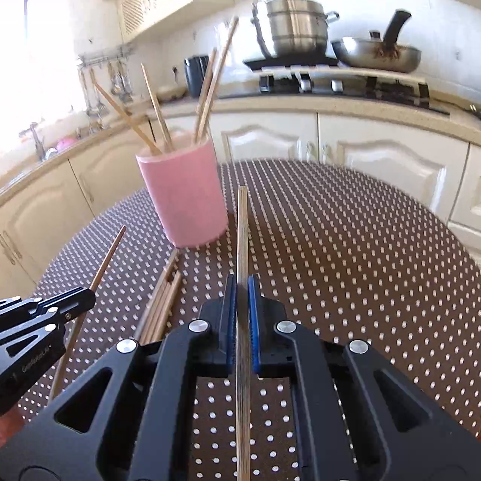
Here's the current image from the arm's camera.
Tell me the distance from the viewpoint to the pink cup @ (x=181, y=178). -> 21.9cm
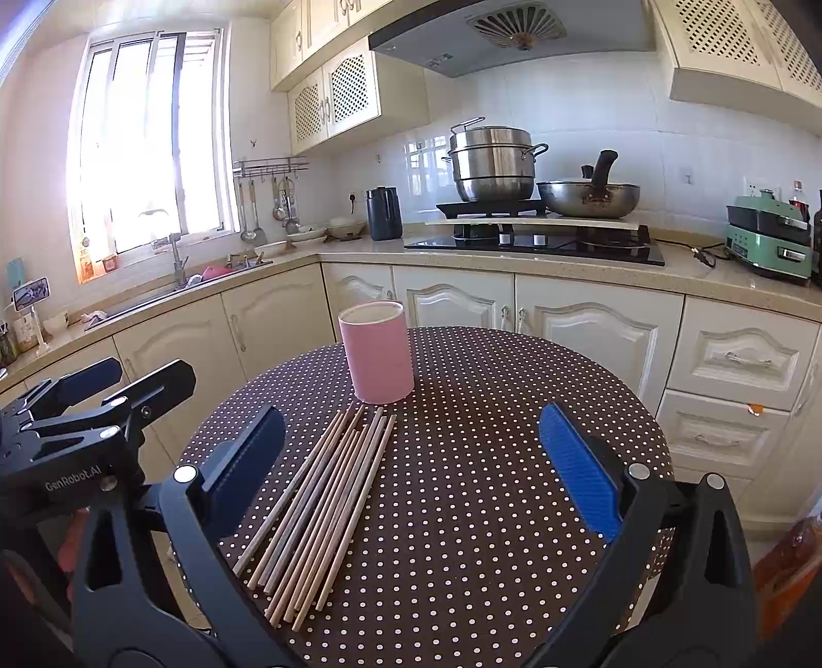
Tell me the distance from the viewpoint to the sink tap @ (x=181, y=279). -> 113.4cm
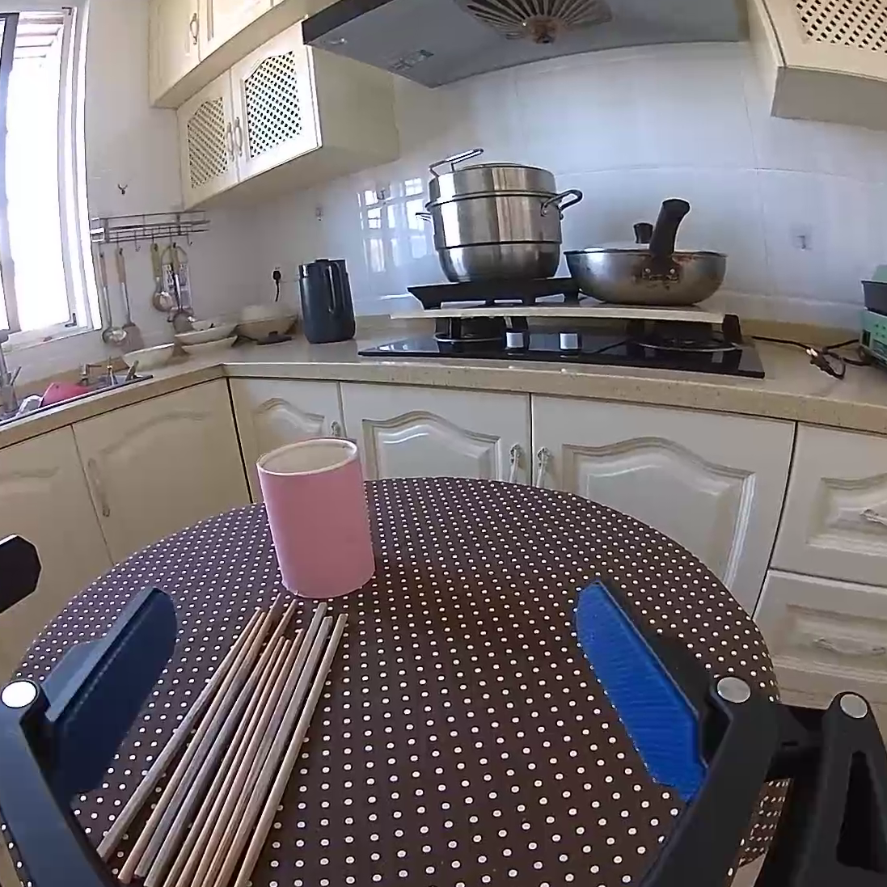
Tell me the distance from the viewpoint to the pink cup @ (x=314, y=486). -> 36.3cm
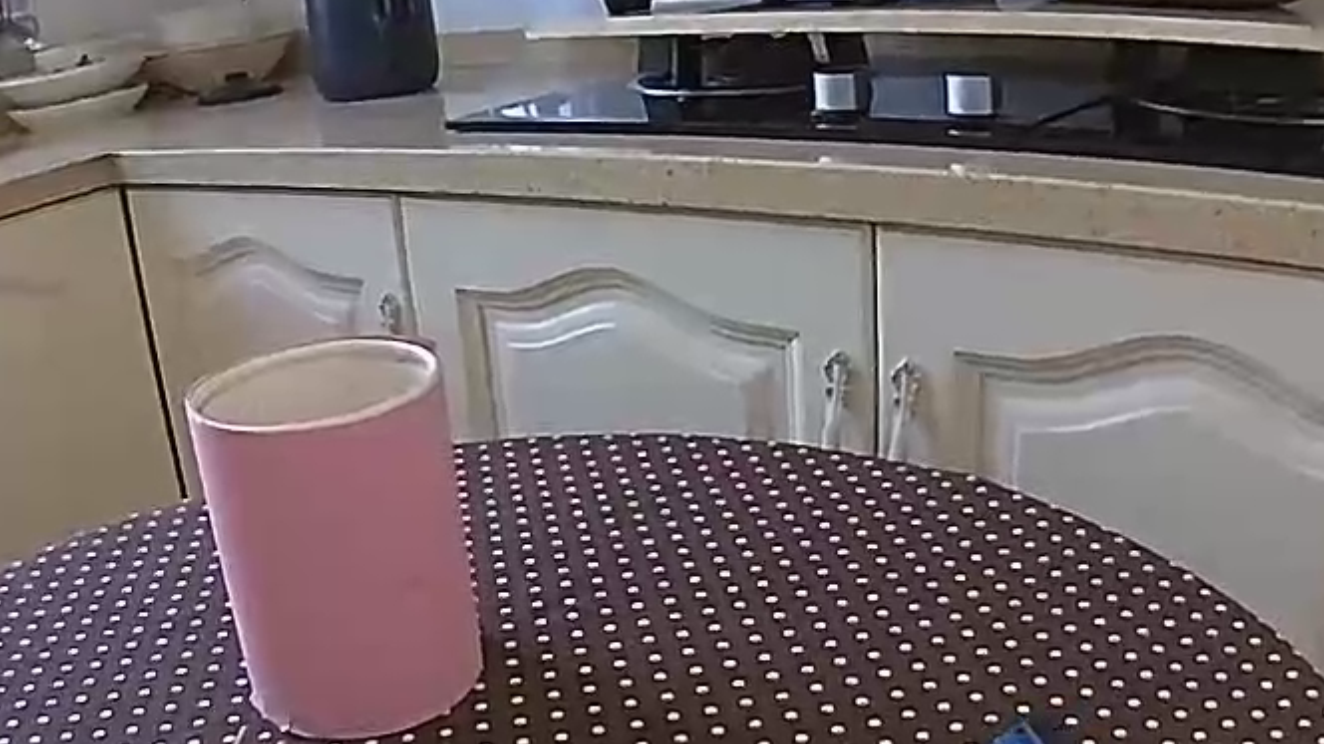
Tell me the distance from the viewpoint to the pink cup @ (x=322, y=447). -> 35.6cm
